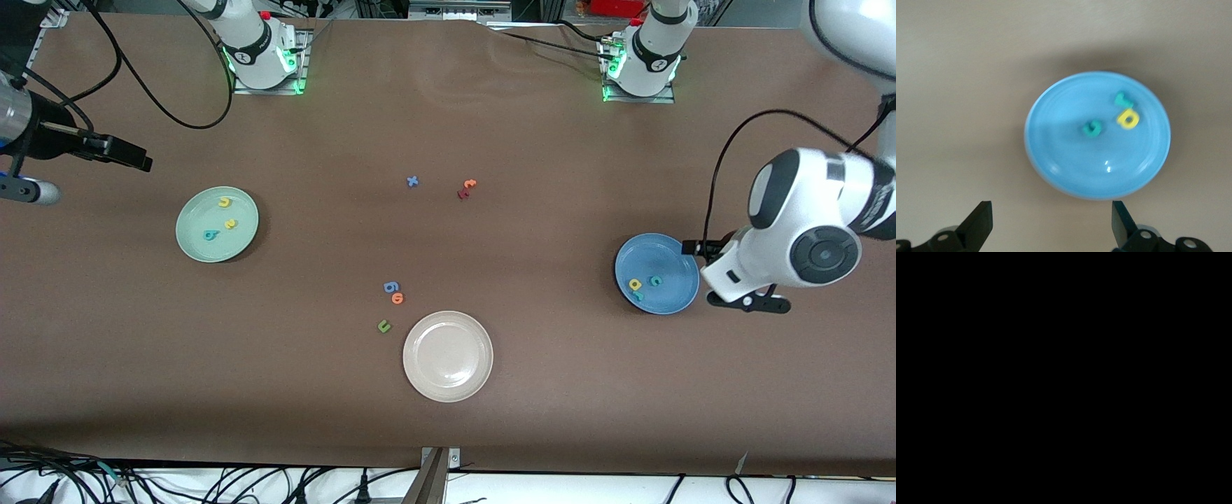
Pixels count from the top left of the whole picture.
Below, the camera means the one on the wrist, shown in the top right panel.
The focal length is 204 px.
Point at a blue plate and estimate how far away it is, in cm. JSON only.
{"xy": [1064, 157], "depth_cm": 31.7}
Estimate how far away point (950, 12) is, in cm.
25.5
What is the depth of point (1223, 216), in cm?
33.0
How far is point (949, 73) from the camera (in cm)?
29.0
